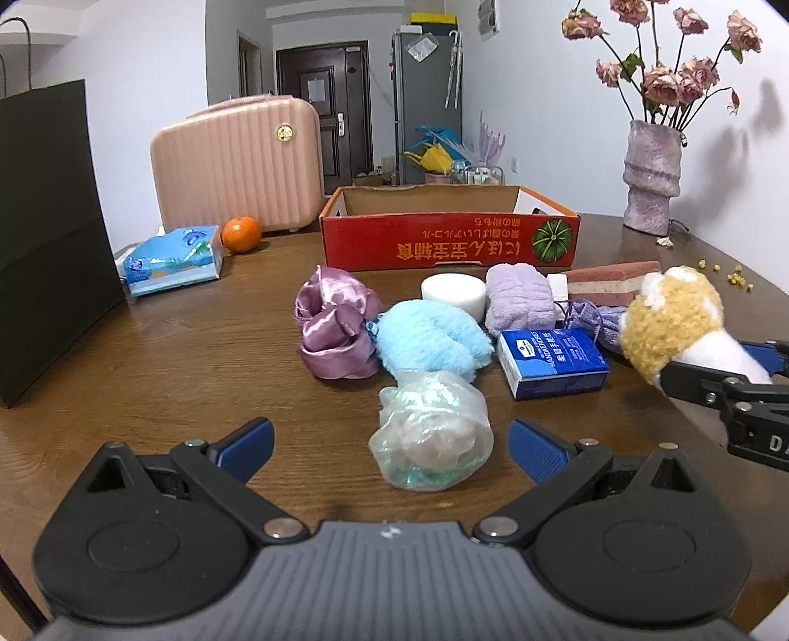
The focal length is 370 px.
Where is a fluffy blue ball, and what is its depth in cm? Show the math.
Pixel: (420, 335)
Edges: (375, 336), (491, 344)
Apparent span = √((491 - 375)² + (344 - 336)²) = 116 px
Real span ≈ 8.7 cm
Distance = focal length · real span / apparent span = 370 · 8.7 / 116 = 27.7 cm
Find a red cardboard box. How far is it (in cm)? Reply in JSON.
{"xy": [420, 226], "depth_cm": 41.6}
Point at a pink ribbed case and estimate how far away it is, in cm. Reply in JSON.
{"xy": [245, 157], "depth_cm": 52.2}
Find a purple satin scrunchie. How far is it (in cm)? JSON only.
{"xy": [333, 319], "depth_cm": 23.7}
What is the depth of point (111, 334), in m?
0.342
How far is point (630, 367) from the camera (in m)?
0.263
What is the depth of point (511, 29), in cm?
143.9
